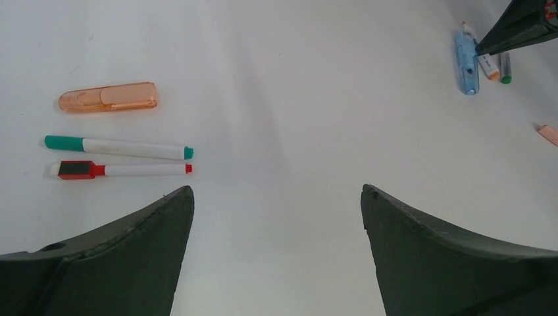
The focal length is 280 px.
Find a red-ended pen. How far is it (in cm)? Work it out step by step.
Position in the image: (72, 170)
Opposite edges: (50, 170), (191, 170)
Size in the image = 191 - 50 = 141 px
Physical size ~ 11.6 cm
Depth = focal length * physical size / size in the image = 280 * 11.6 / 141 = 23.0 cm
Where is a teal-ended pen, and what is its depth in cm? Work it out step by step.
Position in the image: (62, 143)
Opposite edges: (44, 141), (192, 154)
Size in the image = sqrt((192 - 44)**2 + (154 - 141)**2) = 149 px
Physical size ~ 12.5 cm
Depth = focal length * physical size / size in the image = 280 * 12.5 / 149 = 23.5 cm
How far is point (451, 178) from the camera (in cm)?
30.6
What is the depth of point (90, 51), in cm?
29.5
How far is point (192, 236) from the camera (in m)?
0.234
